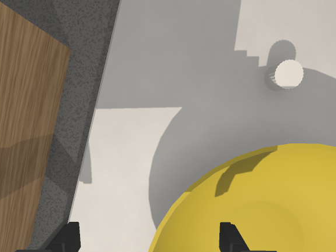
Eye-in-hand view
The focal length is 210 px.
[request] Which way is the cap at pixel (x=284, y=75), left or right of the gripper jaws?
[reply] right
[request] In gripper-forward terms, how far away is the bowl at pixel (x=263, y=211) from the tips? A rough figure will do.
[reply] 3 cm
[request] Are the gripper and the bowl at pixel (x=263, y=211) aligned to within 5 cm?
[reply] no
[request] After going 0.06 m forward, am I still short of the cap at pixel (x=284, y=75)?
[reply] no
